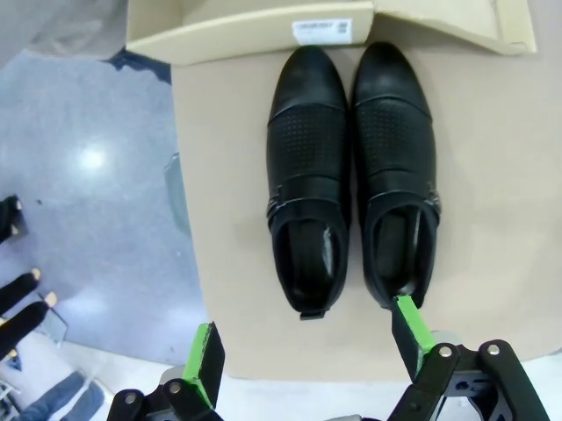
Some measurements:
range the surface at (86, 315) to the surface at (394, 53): 2079 mm
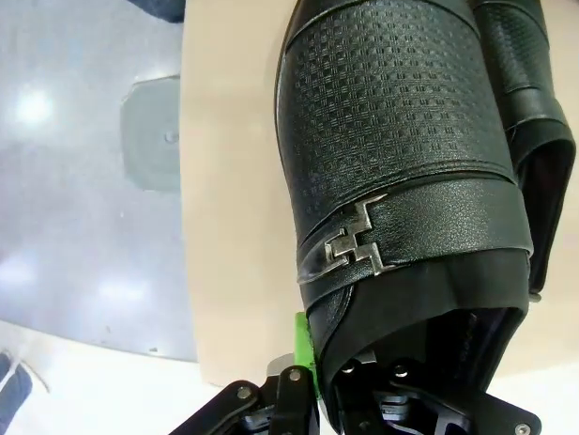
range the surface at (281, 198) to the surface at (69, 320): 1634 mm
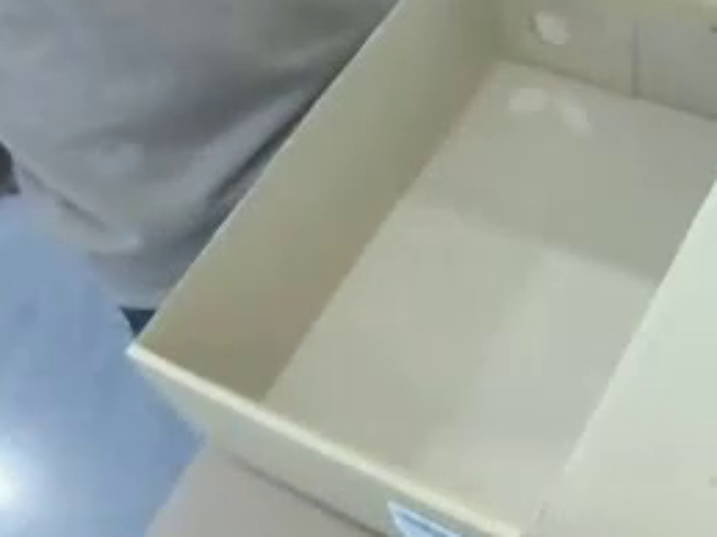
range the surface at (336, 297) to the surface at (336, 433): 89 mm
